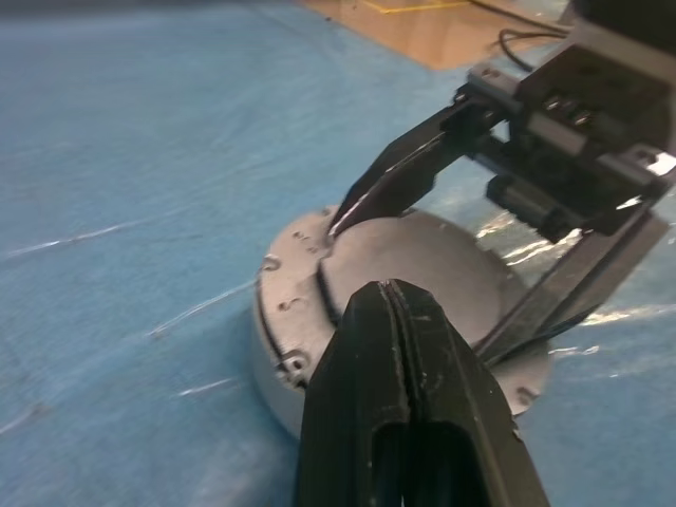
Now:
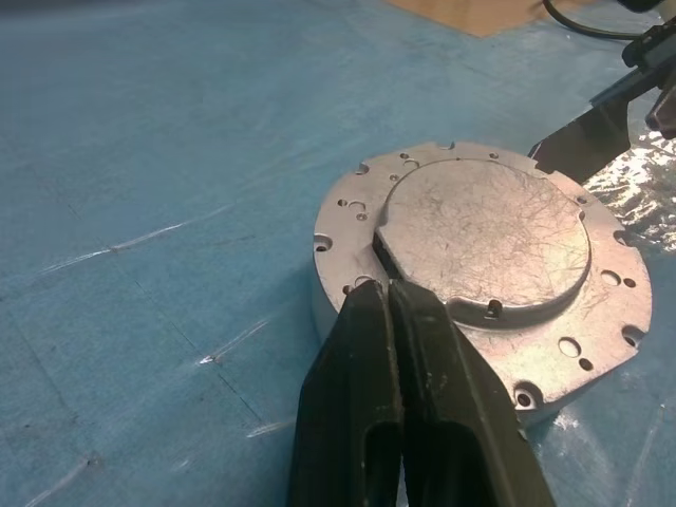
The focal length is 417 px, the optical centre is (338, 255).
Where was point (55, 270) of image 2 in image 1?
[20, 254]
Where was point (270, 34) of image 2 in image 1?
[241, 57]
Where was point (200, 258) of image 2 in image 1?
[151, 250]
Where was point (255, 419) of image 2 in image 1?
[183, 383]
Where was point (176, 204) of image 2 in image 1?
[136, 204]
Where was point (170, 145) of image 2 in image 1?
[136, 152]
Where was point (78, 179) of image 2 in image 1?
[48, 176]
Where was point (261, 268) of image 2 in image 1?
[205, 262]
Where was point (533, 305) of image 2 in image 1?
hidden
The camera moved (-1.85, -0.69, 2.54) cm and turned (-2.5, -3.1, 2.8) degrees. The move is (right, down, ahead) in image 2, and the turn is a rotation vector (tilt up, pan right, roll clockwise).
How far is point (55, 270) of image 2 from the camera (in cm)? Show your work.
Match in image 1: (20, 254)
Lens distortion: small
Without the rotation = (20, 254) rotated by (2.5, 3.1, -2.8) degrees = (54, 251)
Disparity in y = 251 - 270 = -19 px
Pixels from centre = 251 - 255 = -4 px
Depth = (focal length * move down - pixels from centre * move ahead) / disparity = (417 * (-0.69) - (-4) * 2.54) / (-19) = (-287.73 - (-10.16)) / (-19) = -277.57 / (-19) = 14.6 cm
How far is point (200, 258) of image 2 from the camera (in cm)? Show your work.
Match in image 1: (151, 250)
Lens distortion: small
Without the rotation = (151, 250) rotated by (2.5, 3.1, -2.8) degrees = (177, 241)
Disparity in x = 177 - 200 = -23 px
Pixels from centre = 177 - 338 = -161 px
Depth = (focal length * move right - pixels from centre * move ahead) / disparity = (417 * (-1.85) - (-161) * 2.54) / (-23) = (-771.45 - (-408.94)) / (-23) = -362.51 / (-23) = 15.8 cm
